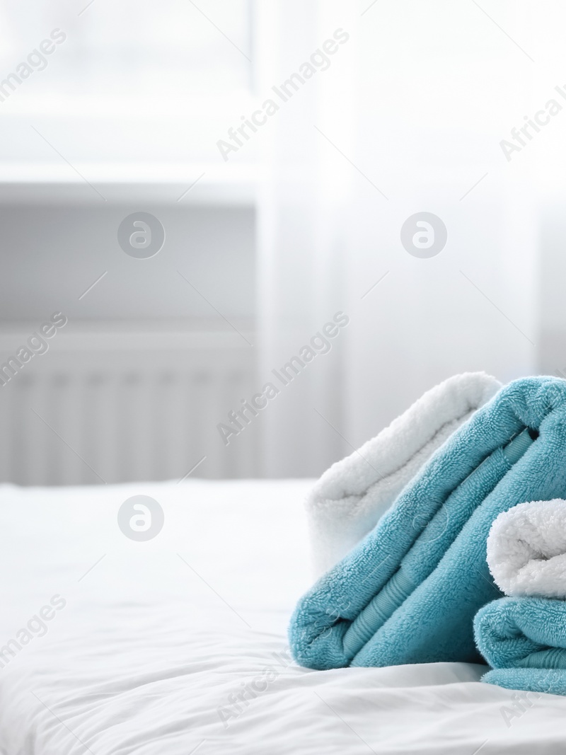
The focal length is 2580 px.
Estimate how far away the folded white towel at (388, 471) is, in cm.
155.4
